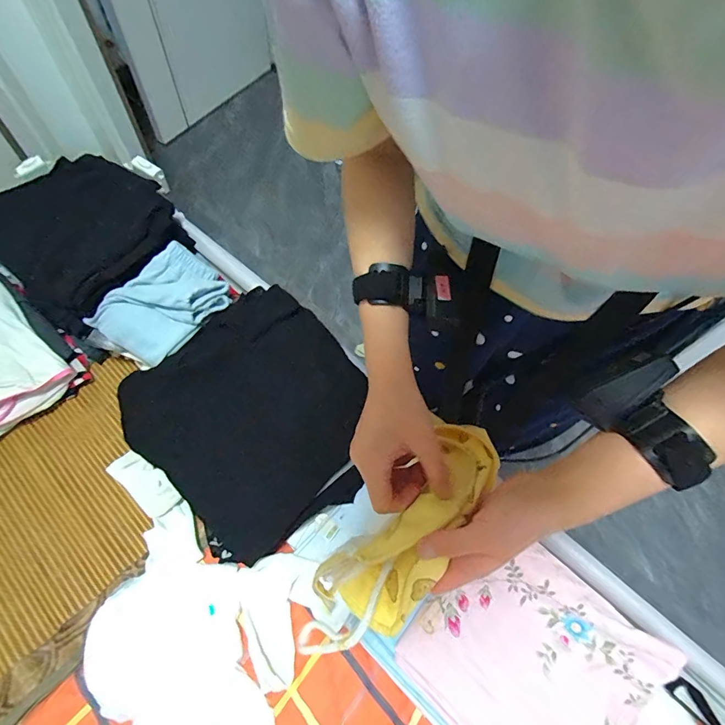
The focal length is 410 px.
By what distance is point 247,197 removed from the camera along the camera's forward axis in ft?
5.528

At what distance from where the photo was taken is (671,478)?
0.925 feet

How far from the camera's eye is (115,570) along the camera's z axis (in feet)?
1.959

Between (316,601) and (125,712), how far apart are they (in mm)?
258

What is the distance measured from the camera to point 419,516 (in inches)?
13.19

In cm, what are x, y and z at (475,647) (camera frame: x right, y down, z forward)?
(14.9, 37.5, 53.8)

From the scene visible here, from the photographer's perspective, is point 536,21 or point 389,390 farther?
point 389,390

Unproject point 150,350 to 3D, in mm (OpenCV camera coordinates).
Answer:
(-343, -19, 660)

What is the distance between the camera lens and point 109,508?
638 millimetres

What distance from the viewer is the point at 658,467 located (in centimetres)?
28.5

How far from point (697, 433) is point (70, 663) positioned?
75.0 cm

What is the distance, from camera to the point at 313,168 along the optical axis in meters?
1.801

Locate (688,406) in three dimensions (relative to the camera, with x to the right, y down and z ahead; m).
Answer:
(0.229, 0.031, 0.286)

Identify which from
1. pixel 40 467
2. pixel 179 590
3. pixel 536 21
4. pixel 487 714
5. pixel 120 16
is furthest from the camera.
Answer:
pixel 120 16

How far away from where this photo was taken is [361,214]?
355mm

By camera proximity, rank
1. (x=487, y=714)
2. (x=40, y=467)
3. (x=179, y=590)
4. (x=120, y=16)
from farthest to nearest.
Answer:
(x=120, y=16)
(x=40, y=467)
(x=179, y=590)
(x=487, y=714)

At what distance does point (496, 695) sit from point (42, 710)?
56.9 cm

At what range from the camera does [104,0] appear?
1.651 meters

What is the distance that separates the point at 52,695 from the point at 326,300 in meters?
1.179

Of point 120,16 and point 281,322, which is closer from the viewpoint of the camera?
point 281,322

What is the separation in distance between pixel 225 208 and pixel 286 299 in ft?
3.944

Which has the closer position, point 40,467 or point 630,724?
point 630,724

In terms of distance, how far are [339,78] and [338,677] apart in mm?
667
